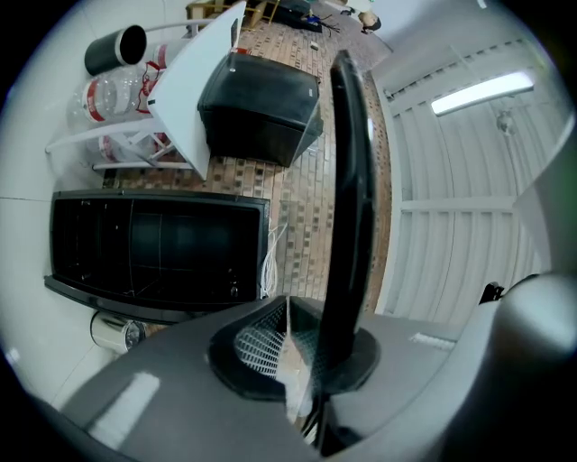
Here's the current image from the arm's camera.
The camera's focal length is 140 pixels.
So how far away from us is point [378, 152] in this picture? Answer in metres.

1.210 m

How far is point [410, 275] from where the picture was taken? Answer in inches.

54.1 in

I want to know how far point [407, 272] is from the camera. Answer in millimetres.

1430 mm

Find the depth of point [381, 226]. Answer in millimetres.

1249 mm

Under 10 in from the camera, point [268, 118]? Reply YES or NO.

NO

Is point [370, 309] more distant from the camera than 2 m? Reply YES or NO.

NO

